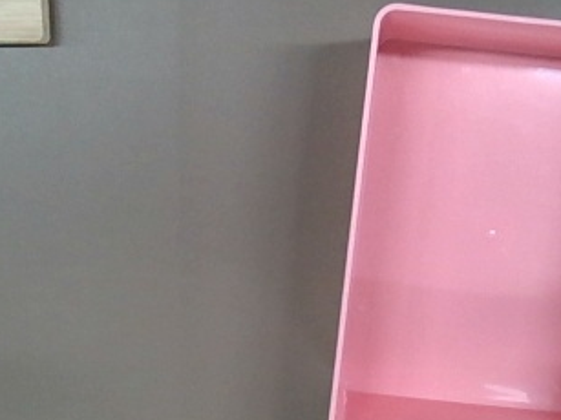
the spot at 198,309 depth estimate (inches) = 24.0
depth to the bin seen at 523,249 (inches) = 23.0
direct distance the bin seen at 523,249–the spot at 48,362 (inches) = 16.7
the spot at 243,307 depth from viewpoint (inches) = 23.9
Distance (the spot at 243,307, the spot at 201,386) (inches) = 3.2
